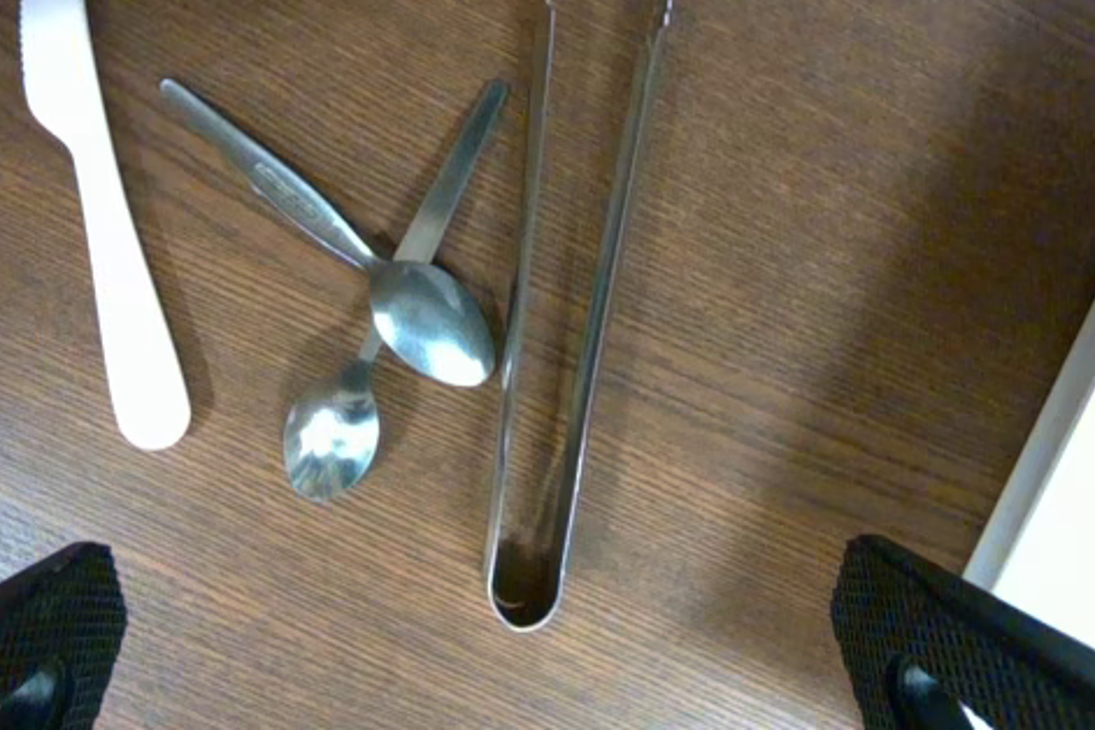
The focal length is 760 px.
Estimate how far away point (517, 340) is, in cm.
23.1
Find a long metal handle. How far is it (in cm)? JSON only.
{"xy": [277, 182], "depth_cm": 23.0}
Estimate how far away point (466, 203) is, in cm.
23.4
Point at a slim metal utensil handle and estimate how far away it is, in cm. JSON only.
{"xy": [524, 612], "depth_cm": 23.0}
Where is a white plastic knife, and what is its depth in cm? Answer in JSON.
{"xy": [147, 389], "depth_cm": 22.4}
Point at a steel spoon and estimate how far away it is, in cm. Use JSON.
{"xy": [426, 312], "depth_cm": 22.1}
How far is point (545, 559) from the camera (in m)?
0.231
